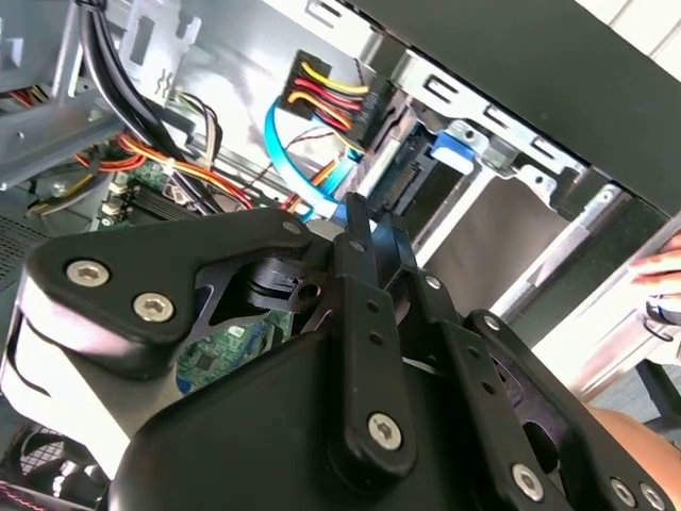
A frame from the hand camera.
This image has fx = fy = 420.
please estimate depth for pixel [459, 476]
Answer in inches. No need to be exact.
3 inches from the camera.
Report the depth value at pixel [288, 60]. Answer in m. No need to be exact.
Somewhere near 0.30 metres.
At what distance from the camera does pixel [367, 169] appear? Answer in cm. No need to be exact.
I'd say 19 centimetres.
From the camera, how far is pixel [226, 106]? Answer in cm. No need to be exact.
Around 32 centimetres.
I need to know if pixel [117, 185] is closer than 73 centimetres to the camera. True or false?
true
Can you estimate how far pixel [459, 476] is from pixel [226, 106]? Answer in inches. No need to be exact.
12 inches
